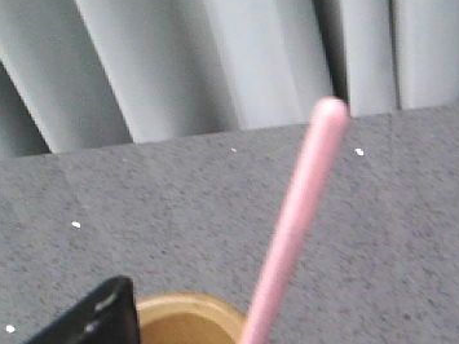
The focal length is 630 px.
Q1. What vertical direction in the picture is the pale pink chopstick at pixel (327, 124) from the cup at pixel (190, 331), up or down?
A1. up

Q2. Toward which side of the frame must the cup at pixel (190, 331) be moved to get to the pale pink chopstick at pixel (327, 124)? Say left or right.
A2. right

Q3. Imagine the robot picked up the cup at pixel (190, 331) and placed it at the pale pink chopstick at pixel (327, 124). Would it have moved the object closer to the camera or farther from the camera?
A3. closer

